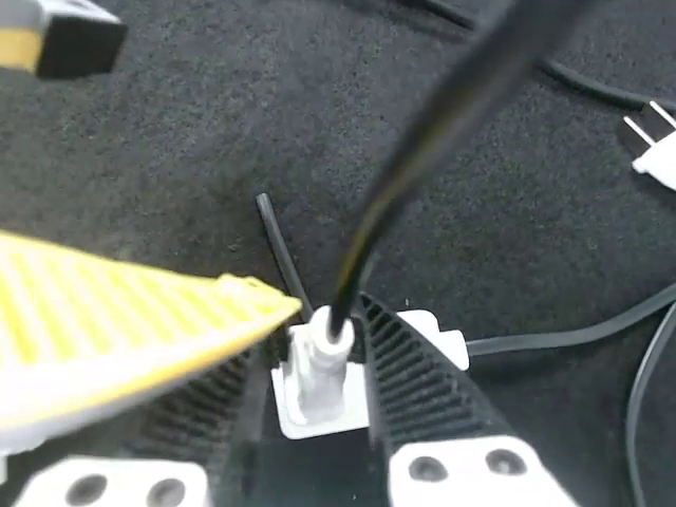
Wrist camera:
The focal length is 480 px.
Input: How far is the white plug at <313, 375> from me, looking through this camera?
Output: The camera is 0.12 metres from the white plug at <313, 375>.
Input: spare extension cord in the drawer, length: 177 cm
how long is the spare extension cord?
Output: The spare extension cord is 177 cm long.
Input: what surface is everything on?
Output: a dark, carpet-like surface
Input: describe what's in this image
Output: A gripper with black ribbed fingers is around a white plug on a dark cable at a white power connector, with a yellow ribbed finger-like part at the left and a loose white plug with prongs at the right edge.
